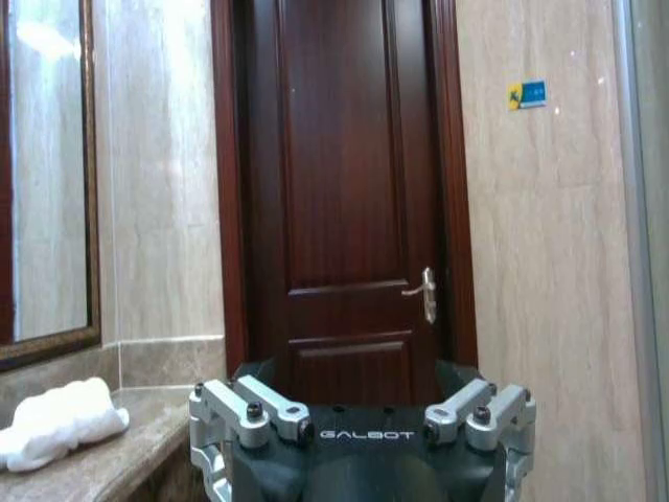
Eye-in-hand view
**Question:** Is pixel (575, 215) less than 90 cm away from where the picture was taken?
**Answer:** no

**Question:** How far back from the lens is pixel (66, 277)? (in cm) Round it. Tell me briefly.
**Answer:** 117 cm, roughly.

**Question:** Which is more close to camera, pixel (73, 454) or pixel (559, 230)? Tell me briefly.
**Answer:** The closer one is pixel (73, 454).

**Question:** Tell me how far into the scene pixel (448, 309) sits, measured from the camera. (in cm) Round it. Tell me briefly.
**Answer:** It's about 112 cm away.

